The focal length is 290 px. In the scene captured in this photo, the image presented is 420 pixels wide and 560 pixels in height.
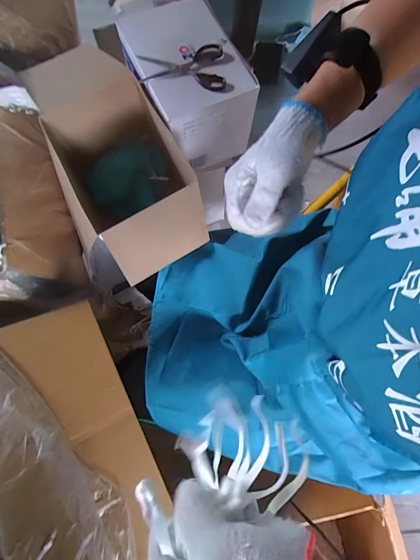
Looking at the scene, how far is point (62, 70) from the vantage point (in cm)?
52.8

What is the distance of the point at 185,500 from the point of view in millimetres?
189

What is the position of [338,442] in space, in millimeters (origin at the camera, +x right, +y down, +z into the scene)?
(159, 201, 355)

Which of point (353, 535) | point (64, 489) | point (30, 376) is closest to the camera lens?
point (64, 489)

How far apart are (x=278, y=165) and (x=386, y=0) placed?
195 mm

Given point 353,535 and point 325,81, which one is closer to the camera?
point 325,81

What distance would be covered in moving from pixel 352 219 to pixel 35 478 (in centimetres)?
49.0

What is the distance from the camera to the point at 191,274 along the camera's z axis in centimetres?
50.5

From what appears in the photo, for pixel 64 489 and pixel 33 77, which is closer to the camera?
pixel 64 489

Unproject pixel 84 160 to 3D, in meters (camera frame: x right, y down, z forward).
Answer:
(-0.264, -0.253, 0.624)

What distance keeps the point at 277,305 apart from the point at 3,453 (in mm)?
427

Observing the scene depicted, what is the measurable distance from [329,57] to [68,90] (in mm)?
460

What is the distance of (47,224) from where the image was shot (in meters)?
0.533

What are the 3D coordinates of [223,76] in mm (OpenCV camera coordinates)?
(27, -394, 567)

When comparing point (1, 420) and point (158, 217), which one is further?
point (158, 217)

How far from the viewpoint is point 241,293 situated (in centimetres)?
47.6

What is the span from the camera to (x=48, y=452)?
0.395m

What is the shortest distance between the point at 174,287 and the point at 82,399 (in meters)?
0.223

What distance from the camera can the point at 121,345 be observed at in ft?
3.135

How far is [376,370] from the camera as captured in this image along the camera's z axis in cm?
19.0

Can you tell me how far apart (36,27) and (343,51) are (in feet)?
2.136

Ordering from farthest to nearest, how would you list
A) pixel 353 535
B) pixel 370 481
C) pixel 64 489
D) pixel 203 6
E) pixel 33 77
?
1. pixel 353 535
2. pixel 203 6
3. pixel 33 77
4. pixel 64 489
5. pixel 370 481

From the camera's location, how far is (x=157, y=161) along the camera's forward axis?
2.263 feet
